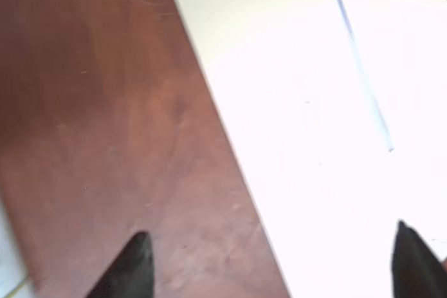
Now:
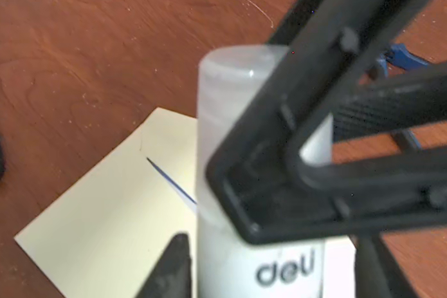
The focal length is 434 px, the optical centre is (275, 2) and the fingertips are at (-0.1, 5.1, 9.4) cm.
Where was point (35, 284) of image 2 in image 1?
[169, 24]
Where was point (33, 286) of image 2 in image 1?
[167, 25]
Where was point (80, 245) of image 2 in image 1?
[224, 8]
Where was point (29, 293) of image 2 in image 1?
[161, 31]
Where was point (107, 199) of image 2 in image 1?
out of view
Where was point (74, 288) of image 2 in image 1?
[208, 53]
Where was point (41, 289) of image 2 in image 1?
[174, 33]
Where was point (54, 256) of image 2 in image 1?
[196, 5]
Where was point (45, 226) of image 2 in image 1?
out of view
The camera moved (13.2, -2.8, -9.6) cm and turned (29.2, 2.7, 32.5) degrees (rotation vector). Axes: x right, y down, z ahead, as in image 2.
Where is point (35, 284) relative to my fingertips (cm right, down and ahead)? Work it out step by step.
Same point in image 1: (169, 24)
Lens distortion: small
Without the rotation = (169, 24) rotated by (-29.2, -2.7, -32.5) degrees = (229, 342)
Disparity in x = 229 - 35 = 194 px
Pixels from centre = 229 - 275 = -46 px
Depth = (focal length * move right - pixels from centre * move ahead) / disparity = (434 * 13.2 - (-46) * (-9.6)) / 194 = (5728.8 - 441.6) / 194 = 5287.2 / 194 = 27.3 cm
Right of the camera ≈ -15.2 cm
Down from the camera ≈ 16.6 cm
Offset = (right, down, depth) - fingertips = (-15.2, 16.6, 27.3) - (-0.1, 5.1, 9.4) = (-15.1, 11.5, 17.9) cm
Between the fingers? no
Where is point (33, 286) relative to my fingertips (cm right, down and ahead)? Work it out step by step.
Same point in image 1: (167, 25)
Lens distortion: small
Without the rotation = (167, 25) rotated by (-29.2, -2.7, -32.5) degrees = (228, 345)
Disparity in x = 228 - 33 = 195 px
Pixels from centre = 228 - 275 = -47 px
Depth = (focal length * move right - pixels from centre * move ahead) / disparity = (434 * 13.2 - (-47) * (-9.6)) / 195 = (5728.8 - 451.2) / 195 = 5277.6 / 195 = 27.1 cm
Right of the camera ≈ -15.1 cm
Down from the camera ≈ 16.5 cm
Offset = (right, down, depth) - fingertips = (-15.1, 16.5, 27.1) - (-0.1, 5.1, 9.4) = (-15.0, 11.4, 17.7) cm
Between the fingers? no
